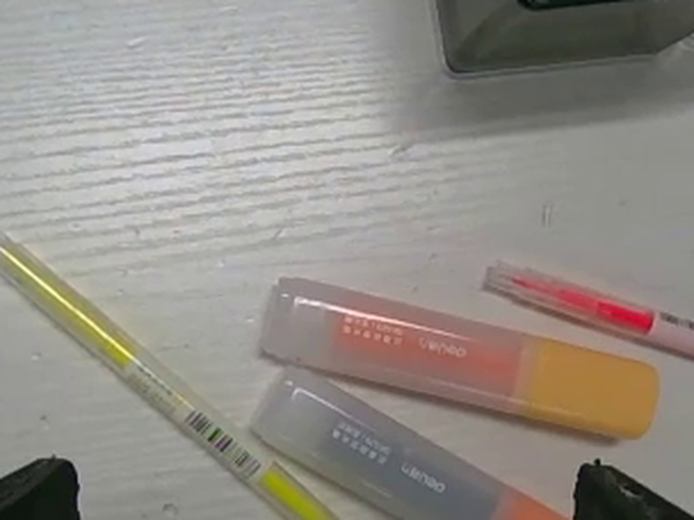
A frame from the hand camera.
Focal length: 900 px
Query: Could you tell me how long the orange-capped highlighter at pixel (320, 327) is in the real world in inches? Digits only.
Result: 4.6
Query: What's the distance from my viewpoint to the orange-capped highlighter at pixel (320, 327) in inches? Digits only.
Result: 9.9
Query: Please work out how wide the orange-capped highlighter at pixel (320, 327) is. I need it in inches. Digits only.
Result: 0.9
